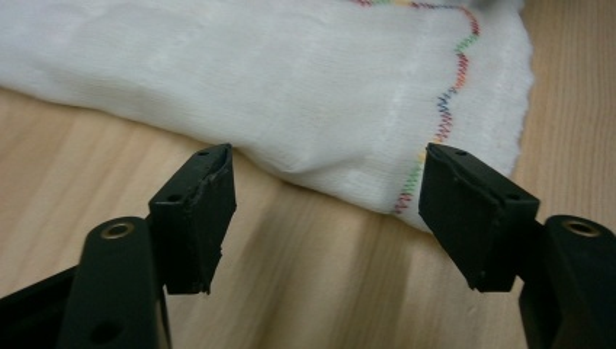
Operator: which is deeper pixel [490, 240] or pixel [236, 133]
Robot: pixel [236, 133]
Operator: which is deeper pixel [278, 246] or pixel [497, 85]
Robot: pixel [497, 85]
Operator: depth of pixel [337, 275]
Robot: 11.1 cm
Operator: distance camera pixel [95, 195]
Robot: 12.1 cm
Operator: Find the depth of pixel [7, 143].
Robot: 12.9 cm
